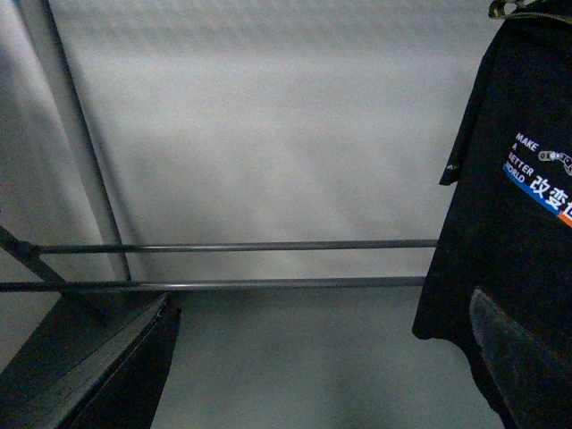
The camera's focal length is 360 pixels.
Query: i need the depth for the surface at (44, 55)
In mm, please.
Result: 1094 mm from the camera.
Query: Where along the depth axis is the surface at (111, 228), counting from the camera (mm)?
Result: Around 1432 mm.
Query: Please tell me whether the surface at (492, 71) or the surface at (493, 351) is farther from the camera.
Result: The surface at (492, 71), by depth.
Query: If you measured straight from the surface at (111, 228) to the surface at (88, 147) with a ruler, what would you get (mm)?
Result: Estimated: 332 mm.
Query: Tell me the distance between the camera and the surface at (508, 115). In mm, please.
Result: I'd say 622 mm.
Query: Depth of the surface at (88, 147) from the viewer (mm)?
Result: Somewhere near 1283 mm.
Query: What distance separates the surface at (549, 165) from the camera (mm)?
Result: I'd say 560 mm.
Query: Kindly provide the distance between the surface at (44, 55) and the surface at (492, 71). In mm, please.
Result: Roughly 1236 mm.
